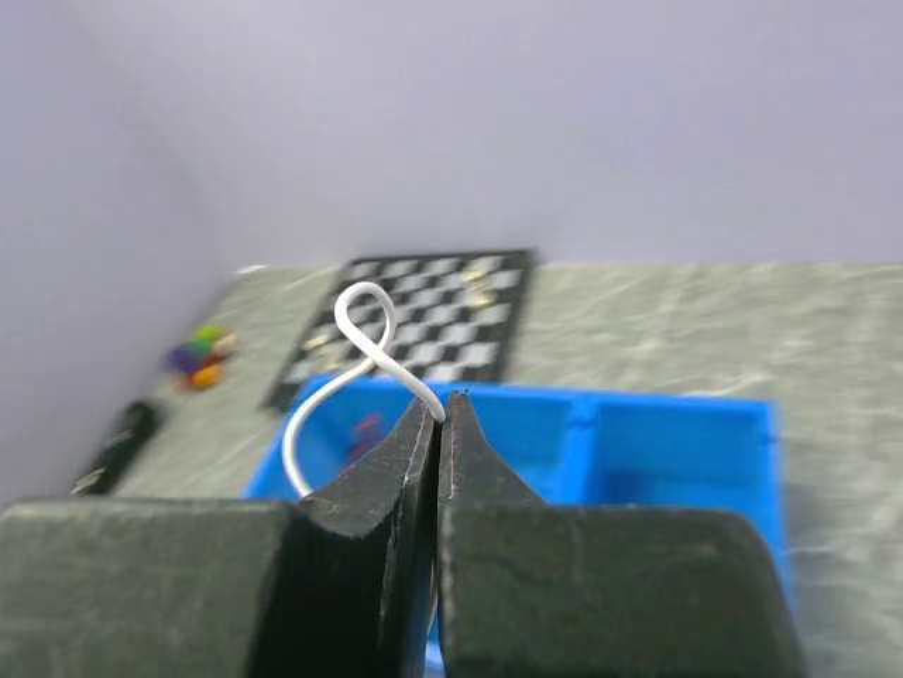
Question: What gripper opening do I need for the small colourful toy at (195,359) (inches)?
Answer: 2.6 in.

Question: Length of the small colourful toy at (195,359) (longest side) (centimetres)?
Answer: 10.3 cm.

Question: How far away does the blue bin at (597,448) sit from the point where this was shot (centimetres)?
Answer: 49.1 cm.

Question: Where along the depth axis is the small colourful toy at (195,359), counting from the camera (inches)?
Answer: 32.0 in.

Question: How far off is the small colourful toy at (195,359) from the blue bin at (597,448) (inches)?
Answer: 24.0 in.

